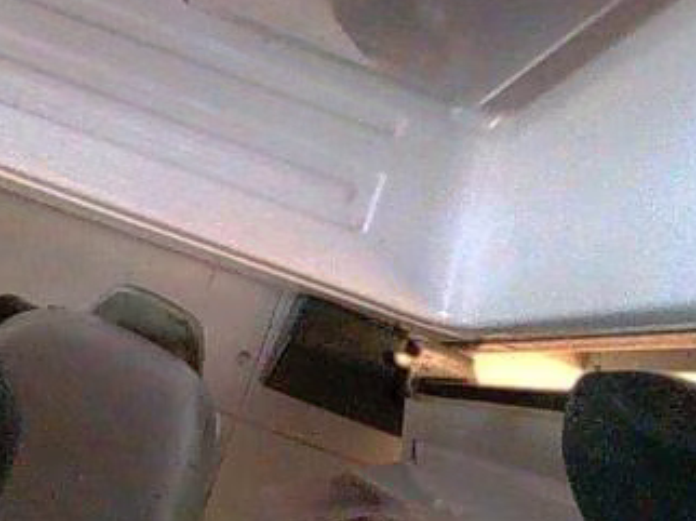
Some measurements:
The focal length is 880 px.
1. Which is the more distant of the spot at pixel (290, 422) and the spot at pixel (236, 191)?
The spot at pixel (290, 422)
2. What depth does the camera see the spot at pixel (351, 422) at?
0.606 metres
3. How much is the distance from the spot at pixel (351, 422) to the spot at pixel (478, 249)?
0.183 metres
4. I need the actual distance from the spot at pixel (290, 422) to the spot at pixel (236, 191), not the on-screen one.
0.192 metres
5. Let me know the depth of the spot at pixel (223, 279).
0.579 metres
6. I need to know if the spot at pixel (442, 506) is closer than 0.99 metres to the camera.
Yep
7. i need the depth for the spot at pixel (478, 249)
0.481 metres
